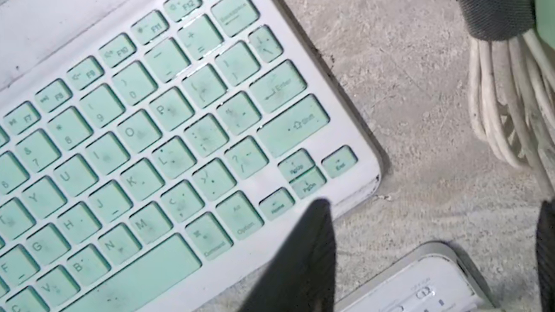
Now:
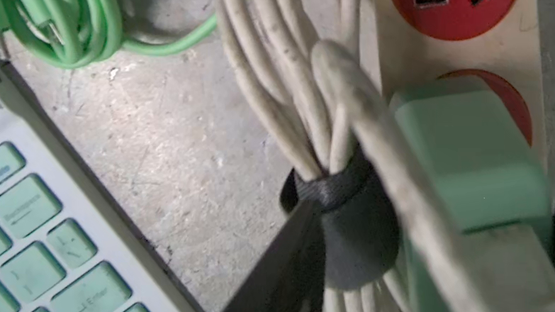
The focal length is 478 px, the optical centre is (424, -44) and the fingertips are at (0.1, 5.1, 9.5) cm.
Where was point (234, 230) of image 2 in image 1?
[380, 46]
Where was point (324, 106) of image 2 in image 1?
out of view
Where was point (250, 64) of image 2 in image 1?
out of view
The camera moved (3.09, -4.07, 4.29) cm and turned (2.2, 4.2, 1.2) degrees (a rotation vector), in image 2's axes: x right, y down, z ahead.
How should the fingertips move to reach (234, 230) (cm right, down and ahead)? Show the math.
In image 1: (380, 46)
Lens distortion: small
Corrected for the turn = (380, 46) rotated by (-2.2, -4.2, -1.2) degrees = (346, 67)
Shift in y = 67 - 230 = -163 px
Pixels from centre = 67 - (-44) = 111 px
Depth = (focal length * move down - pixels from centre * move ahead) / shift = (478 * (-4.07) - 111 * 4.29) / (-163) = (-1945.46 - 476.19) / (-163) = -2421.65 / (-163) = 14.9 cm
Right of the camera: about -6.0 cm
Down from the camera: about 8.0 cm
From the fingertips = (right, down, depth) - fingertips = (-6.0, 8.0, 14.9) - (0.1, 5.1, 9.5) = (-6.1, 2.9, 5.4) cm
Is that point where the fingertips would close? no
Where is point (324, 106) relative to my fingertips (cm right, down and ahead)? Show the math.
In image 1: out of view, so can't triangulate
Estimated depth: about 10.4 cm
Right of the camera: about -2.2 cm
Down from the camera: about 3.0 cm
From the fingertips = (right, down, depth) - fingertips = (-2.2, 3.0, 10.4) - (0.1, 5.1, 9.5) = (-2.3, -2.1, 0.9) cm
Is that point where the fingertips would close? no
